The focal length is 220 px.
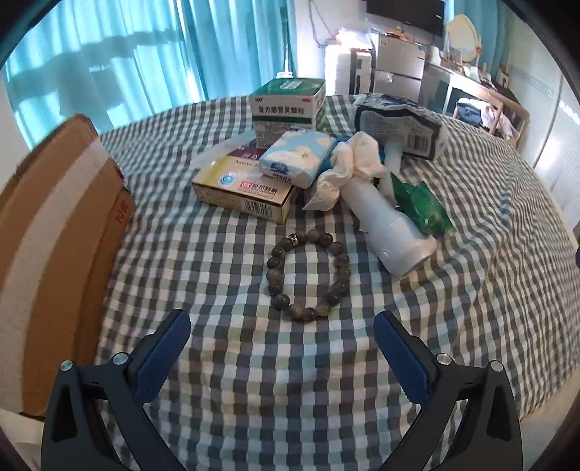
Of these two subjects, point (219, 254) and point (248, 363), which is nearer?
point (248, 363)

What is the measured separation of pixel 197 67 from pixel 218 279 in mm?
2121

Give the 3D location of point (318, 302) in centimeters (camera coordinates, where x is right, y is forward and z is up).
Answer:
(2.9, 17.1, -4.3)

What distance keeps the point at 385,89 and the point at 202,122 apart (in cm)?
154.0

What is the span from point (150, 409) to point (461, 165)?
0.484 m

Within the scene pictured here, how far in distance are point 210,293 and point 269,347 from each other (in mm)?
68

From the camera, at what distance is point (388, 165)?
0.222 meters

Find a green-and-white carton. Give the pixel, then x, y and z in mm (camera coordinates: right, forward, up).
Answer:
(286, 105), at (6, 210, 157)

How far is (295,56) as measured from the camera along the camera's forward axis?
1324mm

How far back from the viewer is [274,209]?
201 mm

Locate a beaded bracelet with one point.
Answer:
(308, 275)

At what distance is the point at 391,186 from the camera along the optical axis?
187 millimetres

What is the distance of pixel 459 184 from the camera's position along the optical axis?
8.89 inches

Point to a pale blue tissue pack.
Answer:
(297, 155)

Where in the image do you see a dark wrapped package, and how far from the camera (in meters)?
[398,126], 0.220 meters

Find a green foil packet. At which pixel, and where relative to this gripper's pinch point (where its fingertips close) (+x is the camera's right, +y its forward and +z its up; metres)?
(420, 206), offset (0.120, 0.032, 0.070)

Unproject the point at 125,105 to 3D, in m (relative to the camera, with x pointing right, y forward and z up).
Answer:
(-0.821, 0.779, 0.754)

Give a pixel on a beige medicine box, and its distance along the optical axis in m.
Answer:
(246, 188), 0.203 m

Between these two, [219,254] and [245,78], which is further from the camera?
[245,78]

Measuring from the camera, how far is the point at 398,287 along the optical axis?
0.557ft

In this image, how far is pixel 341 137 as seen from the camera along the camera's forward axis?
0.277 m

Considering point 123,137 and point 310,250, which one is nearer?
point 310,250

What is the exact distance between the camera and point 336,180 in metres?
0.183
